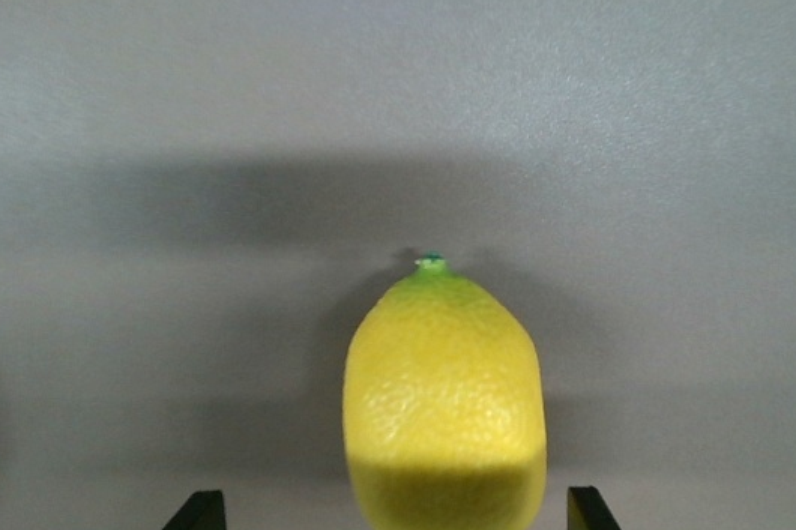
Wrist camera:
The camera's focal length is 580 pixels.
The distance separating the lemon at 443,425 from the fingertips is 32 mm.
